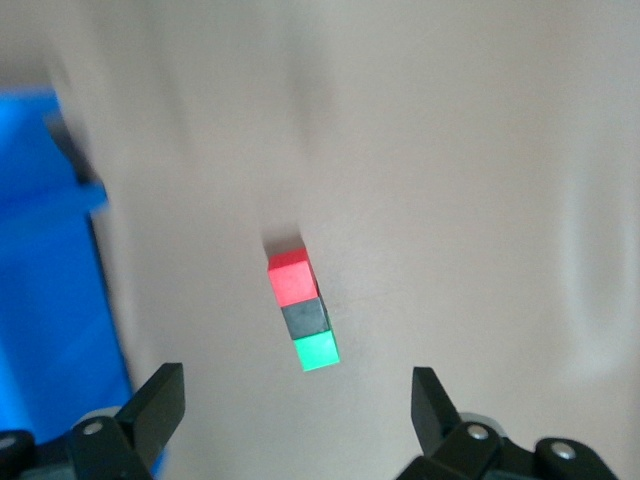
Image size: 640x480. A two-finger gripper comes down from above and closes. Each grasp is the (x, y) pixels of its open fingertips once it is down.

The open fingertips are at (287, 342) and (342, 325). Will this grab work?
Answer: Yes

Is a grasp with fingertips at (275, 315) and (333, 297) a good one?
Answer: Yes

